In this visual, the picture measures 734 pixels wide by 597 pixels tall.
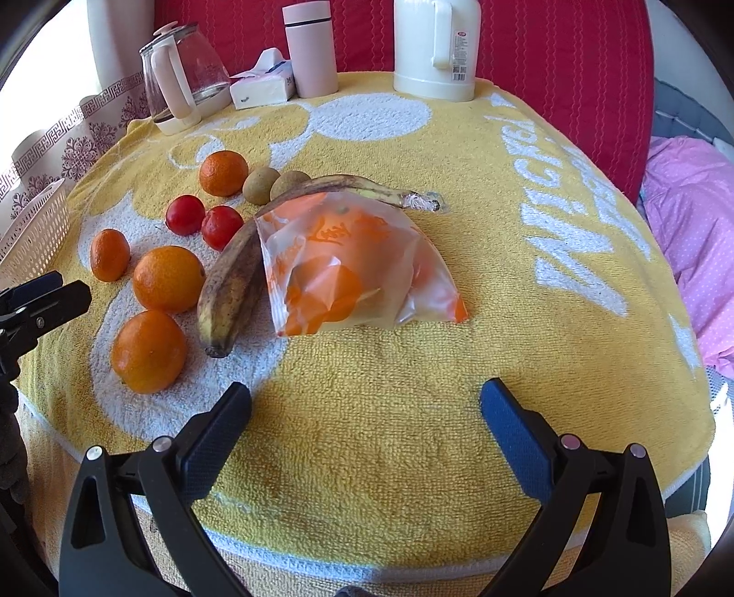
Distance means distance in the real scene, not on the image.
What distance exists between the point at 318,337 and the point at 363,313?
32 millimetres

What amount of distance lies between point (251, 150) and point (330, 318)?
0.773ft

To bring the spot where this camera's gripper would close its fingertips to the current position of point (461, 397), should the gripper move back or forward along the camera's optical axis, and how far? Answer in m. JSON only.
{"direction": "back", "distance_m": 0.025}

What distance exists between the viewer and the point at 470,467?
0.287 ft

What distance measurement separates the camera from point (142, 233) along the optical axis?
180 mm

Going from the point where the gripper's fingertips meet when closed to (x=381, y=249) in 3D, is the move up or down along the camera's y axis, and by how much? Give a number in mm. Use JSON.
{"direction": "up", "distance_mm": 56}

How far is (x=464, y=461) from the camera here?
0.089 m

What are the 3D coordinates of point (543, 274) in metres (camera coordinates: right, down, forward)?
(0.101, -0.016, 0.136)

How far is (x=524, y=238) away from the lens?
15.2 centimetres

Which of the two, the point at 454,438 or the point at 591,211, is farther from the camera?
the point at 591,211

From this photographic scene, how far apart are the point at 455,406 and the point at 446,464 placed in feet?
0.078

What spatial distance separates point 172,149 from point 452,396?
15.40 inches

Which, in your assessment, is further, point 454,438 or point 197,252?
point 197,252

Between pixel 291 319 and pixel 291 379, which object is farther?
pixel 291 379

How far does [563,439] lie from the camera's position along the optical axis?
0.201 feet

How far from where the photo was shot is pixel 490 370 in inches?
4.32

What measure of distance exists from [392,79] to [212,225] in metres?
0.411

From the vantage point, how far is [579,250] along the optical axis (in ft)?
0.474

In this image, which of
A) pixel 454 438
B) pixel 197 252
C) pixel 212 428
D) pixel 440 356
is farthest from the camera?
pixel 197 252

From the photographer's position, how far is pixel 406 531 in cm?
7.4

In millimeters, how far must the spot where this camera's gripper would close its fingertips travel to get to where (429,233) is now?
88

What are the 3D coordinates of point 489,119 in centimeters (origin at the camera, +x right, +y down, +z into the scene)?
(15.0, -22.0, 26.2)

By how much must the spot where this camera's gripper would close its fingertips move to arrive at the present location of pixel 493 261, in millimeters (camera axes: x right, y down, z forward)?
(69, -59, 12)

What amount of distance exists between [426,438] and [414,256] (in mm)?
71

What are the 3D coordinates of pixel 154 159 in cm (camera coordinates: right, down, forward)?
(-27.0, -18.5, 25.2)

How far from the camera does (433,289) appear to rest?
115 millimetres

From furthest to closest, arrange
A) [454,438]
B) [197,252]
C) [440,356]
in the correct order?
[197,252] > [440,356] > [454,438]
